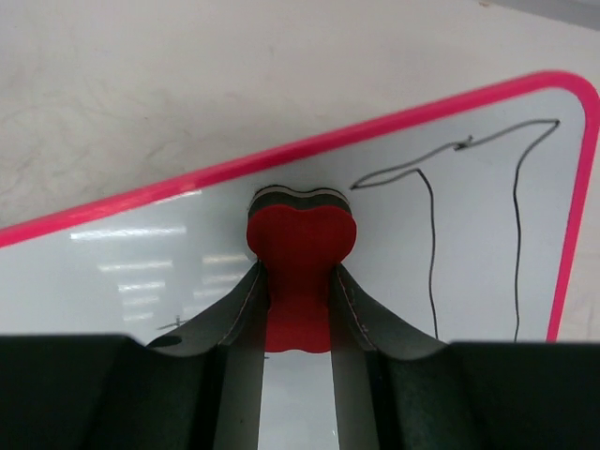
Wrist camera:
[request] For this photo, is pixel x=312, y=259 or pixel x=575, y=138 closer to the camera?
[reply] pixel x=312, y=259
[request] From this vantage point, how far off is pixel x=548, y=152? Roughly is fine.
[reply] ~313 mm
[request] How far away from the viewer does pixel x=352, y=22 sit? Roughly is fine.
[reply] ~324 mm
[request] What's the distance to pixel x=342, y=37 from the camera position? Roughly is fine.
[reply] ~323 mm
[request] Tell me how far it is between pixel x=575, y=138 and pixel x=548, y=152. Roughly is fine.
[reply] ~26 mm
[request] Give an estimate of the distance between pixel x=56, y=15 and pixel x=312, y=259. Roughly is fine.
[reply] ~370 mm
[request] What is the direct line distance between pixel x=352, y=22 and pixel x=503, y=75? Roughly is fine.
[reply] ~142 mm
[request] How much distance separates the camera from pixel x=503, y=75? Roughly is fine.
[reply] ~317 mm
